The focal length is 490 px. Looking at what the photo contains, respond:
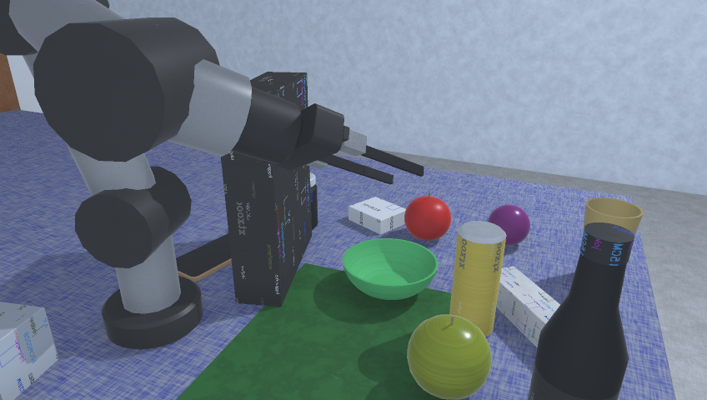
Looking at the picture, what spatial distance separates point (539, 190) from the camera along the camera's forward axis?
102.6 cm

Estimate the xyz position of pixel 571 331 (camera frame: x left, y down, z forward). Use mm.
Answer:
(-151, 91, 337)

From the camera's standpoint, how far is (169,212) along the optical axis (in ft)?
1.76

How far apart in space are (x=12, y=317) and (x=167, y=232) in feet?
0.56

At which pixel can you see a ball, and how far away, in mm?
(511, 222), 758 mm

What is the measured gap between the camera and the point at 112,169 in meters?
0.50

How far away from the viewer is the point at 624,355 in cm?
33.7

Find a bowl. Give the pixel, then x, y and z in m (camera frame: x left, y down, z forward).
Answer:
[389, 267], at (-0.053, 0.100, 0.711)

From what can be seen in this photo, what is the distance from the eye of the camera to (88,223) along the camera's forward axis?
506mm

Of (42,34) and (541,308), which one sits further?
(541,308)

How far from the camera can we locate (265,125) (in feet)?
1.21

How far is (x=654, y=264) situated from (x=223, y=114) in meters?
2.35

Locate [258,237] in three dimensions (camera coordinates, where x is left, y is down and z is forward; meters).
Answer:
(0.117, 0.047, 0.598)

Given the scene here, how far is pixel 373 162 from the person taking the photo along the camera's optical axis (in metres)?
1.19

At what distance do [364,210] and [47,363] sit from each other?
1.664 ft

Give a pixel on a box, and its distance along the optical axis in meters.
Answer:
(268, 210), 0.581 meters

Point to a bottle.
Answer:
[587, 324]

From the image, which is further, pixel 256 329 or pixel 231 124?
pixel 256 329

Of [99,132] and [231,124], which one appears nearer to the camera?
[99,132]

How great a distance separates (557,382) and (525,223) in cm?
44.4

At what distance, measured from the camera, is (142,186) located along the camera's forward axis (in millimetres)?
520
